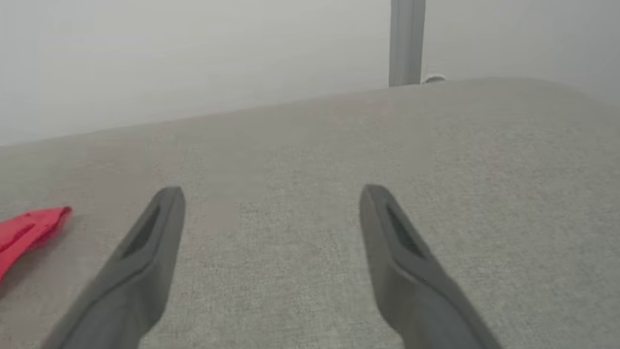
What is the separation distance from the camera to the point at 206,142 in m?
0.359

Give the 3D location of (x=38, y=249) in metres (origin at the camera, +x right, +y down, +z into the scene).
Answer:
(-0.172, 0.048, 0.264)

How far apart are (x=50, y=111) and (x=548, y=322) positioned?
0.573 m

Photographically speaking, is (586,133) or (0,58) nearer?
(586,133)

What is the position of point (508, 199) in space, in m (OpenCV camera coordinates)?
(0.122, 0.014, 0.284)

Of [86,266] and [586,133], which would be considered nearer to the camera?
[86,266]

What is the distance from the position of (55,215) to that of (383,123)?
10.06 inches

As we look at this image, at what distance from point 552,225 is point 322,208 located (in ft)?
0.427

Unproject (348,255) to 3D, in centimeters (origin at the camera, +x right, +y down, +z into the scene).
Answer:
(2.1, 4.4, 25.0)

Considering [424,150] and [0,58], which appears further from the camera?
[0,58]

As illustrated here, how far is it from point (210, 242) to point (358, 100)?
21.1cm

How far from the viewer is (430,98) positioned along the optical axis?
1.336 feet

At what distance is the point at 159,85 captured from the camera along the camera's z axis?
0.552 meters

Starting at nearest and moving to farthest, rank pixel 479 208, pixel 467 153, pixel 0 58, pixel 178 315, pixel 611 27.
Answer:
pixel 178 315 < pixel 479 208 < pixel 467 153 < pixel 0 58 < pixel 611 27

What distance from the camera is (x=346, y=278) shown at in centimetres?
23.9

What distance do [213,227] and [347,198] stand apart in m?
0.088

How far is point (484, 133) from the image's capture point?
348 millimetres

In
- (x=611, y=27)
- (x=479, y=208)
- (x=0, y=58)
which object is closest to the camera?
(x=479, y=208)

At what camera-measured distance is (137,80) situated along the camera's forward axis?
0.542 m

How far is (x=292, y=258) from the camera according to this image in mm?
251

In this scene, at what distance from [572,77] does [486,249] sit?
64.7 cm

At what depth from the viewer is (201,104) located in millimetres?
581

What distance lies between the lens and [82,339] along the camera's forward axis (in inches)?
2.66
